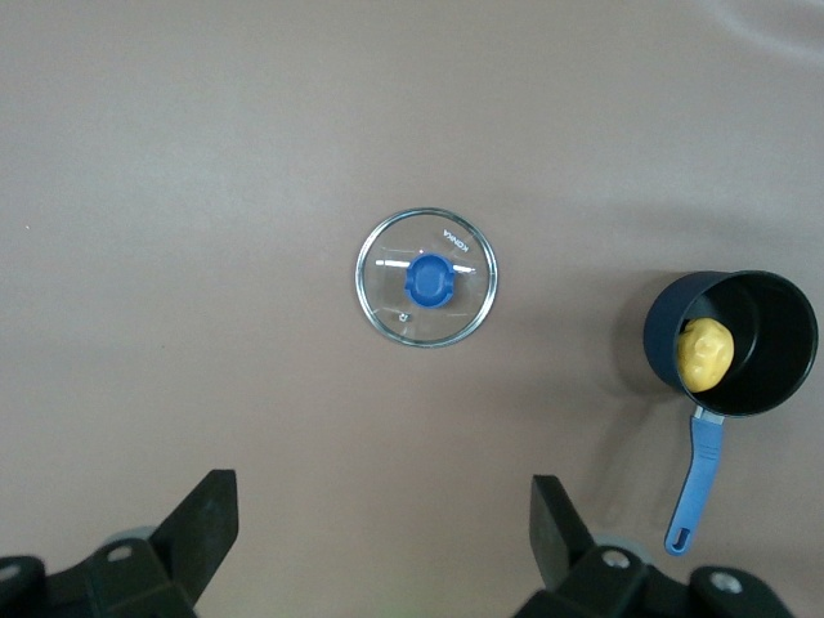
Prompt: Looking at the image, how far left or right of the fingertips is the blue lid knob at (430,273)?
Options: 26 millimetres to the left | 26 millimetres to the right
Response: 26 millimetres to the right

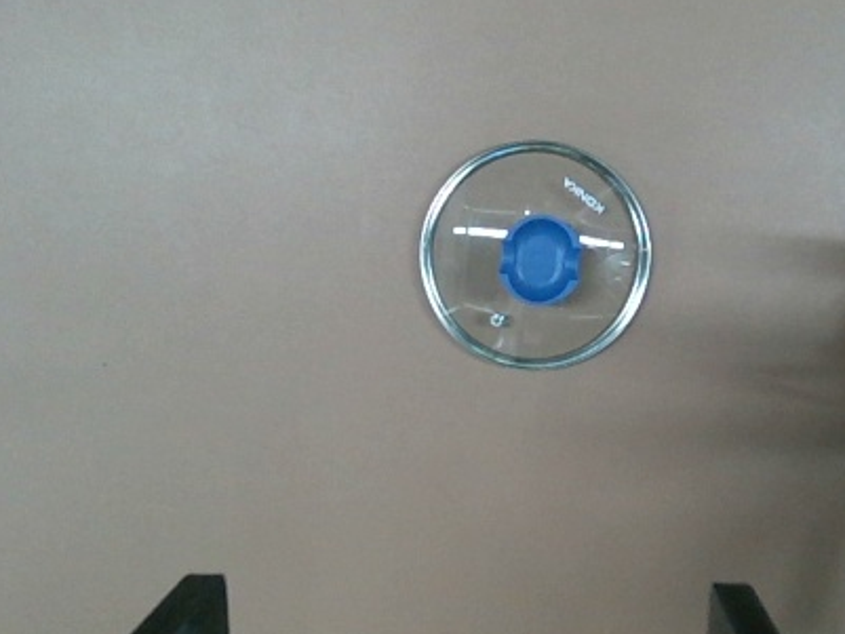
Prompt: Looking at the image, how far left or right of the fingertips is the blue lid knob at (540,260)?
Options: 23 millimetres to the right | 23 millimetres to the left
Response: 23 millimetres to the right

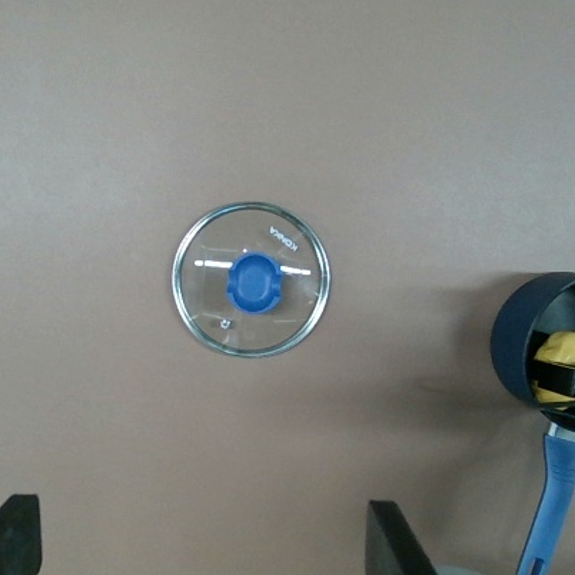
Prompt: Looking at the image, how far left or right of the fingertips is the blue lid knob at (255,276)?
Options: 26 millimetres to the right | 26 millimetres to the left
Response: 26 millimetres to the right

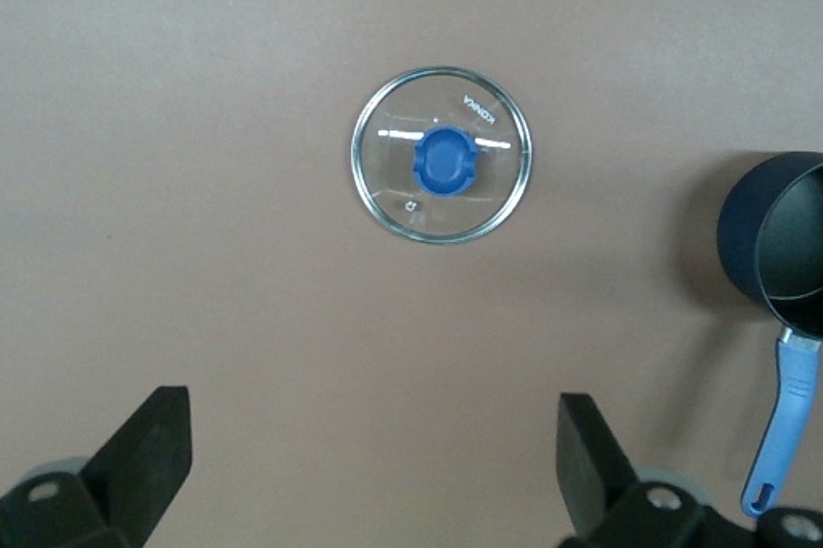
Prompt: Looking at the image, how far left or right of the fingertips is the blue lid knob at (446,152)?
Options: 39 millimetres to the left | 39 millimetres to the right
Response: 39 millimetres to the right

